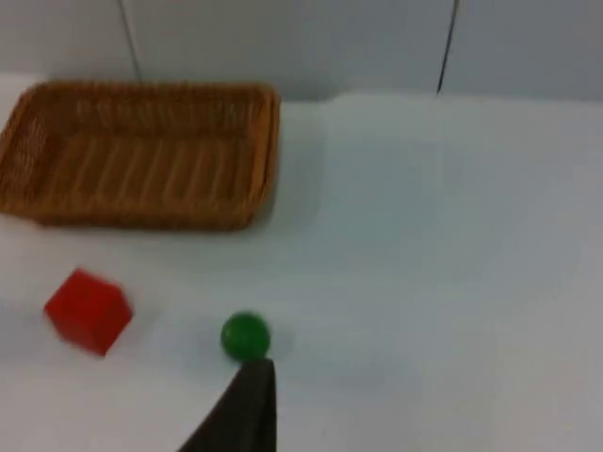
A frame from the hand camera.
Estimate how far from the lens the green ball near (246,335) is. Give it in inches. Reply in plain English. The green ball near (246,335) has a depth from the camera of 19.1 inches.
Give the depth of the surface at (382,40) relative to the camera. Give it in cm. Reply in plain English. In this image, the depth of the surface at (382,40) is roughly 69.3 centimetres.
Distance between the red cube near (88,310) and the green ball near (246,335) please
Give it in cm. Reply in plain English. A string stretched from the red cube near (88,310) to the green ball near (246,335) would measure 13.5 centimetres.
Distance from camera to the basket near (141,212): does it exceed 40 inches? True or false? False.
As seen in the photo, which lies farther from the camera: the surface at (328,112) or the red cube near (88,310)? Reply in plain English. Of the surface at (328,112) and the red cube near (88,310), the one sitting further away is the surface at (328,112).
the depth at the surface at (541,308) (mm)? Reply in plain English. The range from the camera to the surface at (541,308) is 535 millimetres.
